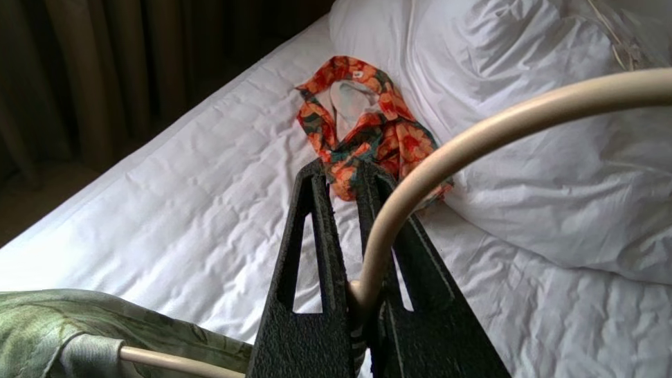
What distance separates the spot at pixel (x=572, y=367) from the camera?
31.0 in
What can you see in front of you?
My black gripper is reaching over a bed with white bedding towards a crumpled piece of floral fabric, with a dark curtain beside the bed.
What's the as-the-crow-flies distance from the spot at pixel (x=341, y=148) to the bunched white duvet @ (x=557, y=149)?
16.1 in
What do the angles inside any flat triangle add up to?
They add up to 180 degrees.
I'm trying to figure out if the spot at pixel (x=77, y=116) or the bunched white duvet @ (x=557, y=149) is closer to the camera. Which?
The bunched white duvet @ (x=557, y=149)
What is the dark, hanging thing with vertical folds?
A curtain
